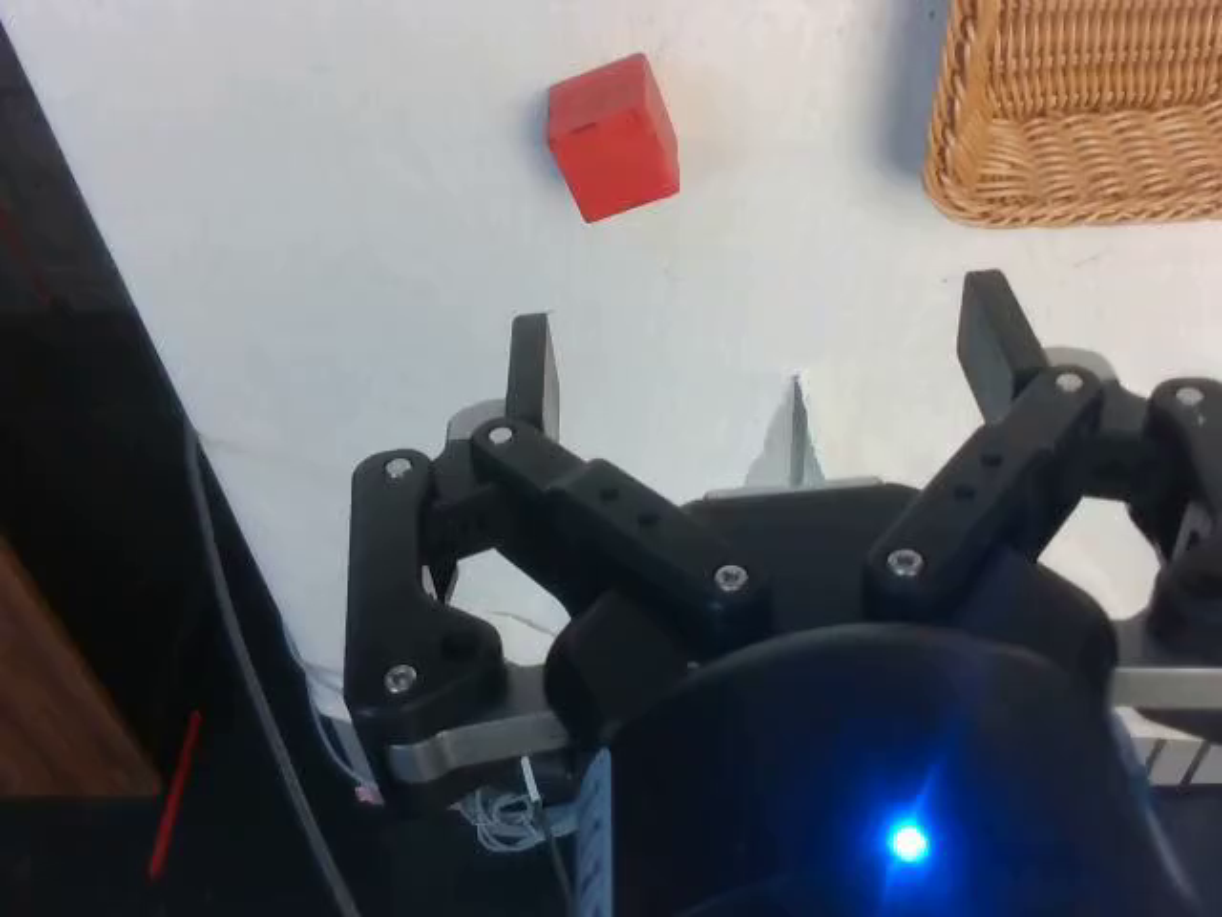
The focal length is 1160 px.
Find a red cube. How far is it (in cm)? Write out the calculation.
Position in the image: (611, 138)
Opposite edges: (587, 73), (637, 207)
Size in the image = sqrt((637 - 587)^2 + (207 - 73)^2) = 143 px
Real size: about 6.7 cm
Depth = focal length * real size / size in the image = 1160 * 6.7 / 143 = 54.3 cm
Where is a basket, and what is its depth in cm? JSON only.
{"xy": [1070, 134], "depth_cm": 55.4}
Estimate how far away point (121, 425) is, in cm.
158.5
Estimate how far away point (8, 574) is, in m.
0.90
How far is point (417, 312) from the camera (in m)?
0.67
